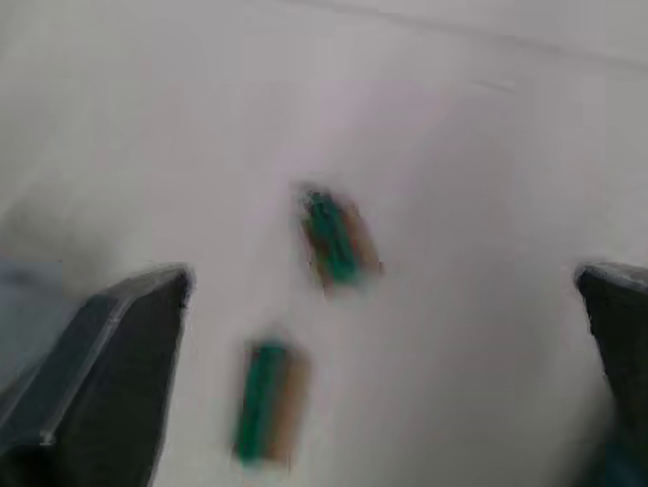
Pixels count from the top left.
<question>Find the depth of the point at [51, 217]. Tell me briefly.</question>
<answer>The z-distance from the camera to the point at [51, 217] is 293 mm.</answer>
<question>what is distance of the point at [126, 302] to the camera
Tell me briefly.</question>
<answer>Looking through the camera, the point at [126, 302] is about 75 mm away.</answer>
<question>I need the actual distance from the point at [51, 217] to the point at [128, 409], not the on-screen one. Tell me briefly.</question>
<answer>The straight-line distance between the point at [51, 217] and the point at [128, 409] is 252 mm.</answer>
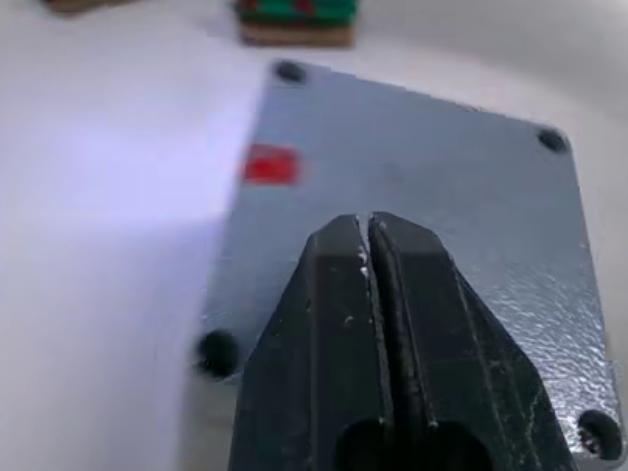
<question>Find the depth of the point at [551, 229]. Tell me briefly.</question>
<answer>The z-distance from the camera to the point at [551, 229] is 119 mm.</answer>
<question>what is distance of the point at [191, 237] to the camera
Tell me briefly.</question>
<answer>Looking through the camera, the point at [191, 237] is about 156 mm away.</answer>
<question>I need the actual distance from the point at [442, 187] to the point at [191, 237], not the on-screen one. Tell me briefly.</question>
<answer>The straight-line distance between the point at [442, 187] and the point at [191, 237] is 68 mm.</answer>
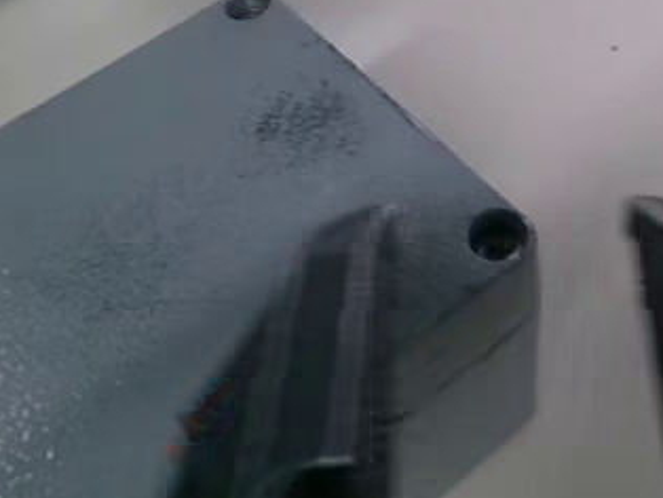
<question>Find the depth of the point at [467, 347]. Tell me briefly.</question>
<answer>The z-distance from the camera to the point at [467, 347] is 110 mm.</answer>
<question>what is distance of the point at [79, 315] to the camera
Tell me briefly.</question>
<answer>Looking through the camera, the point at [79, 315] is about 111 mm away.</answer>
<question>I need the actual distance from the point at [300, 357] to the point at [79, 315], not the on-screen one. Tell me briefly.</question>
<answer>The straight-line distance between the point at [300, 357] and the point at [79, 315] is 43 mm.</answer>
